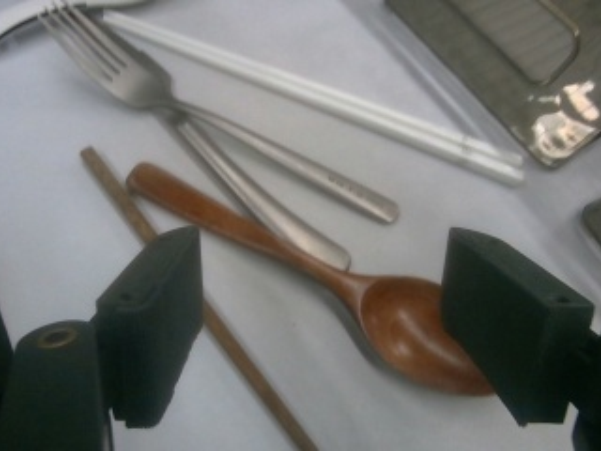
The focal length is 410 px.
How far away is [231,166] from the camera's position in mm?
198

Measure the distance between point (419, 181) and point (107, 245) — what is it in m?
0.154

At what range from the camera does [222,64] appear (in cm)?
22.6

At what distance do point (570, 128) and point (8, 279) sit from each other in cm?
26.5

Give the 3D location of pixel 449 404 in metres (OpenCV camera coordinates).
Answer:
(0.061, 0.074, 0.169)

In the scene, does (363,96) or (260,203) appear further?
(363,96)

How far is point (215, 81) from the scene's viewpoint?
0.221 m

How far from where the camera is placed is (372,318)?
0.549ft

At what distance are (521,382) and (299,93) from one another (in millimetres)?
184

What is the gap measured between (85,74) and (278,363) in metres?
0.180

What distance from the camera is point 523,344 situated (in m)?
0.075

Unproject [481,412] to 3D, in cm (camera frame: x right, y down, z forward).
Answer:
(7.4, 7.7, 17.0)

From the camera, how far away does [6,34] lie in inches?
8.15

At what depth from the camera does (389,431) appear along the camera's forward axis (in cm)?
16.2

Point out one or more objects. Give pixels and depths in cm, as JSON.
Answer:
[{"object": "wooden spoon", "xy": [263, 241], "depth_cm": 17.8}]

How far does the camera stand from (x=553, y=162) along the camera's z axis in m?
0.219

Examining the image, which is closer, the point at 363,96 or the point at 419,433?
the point at 419,433
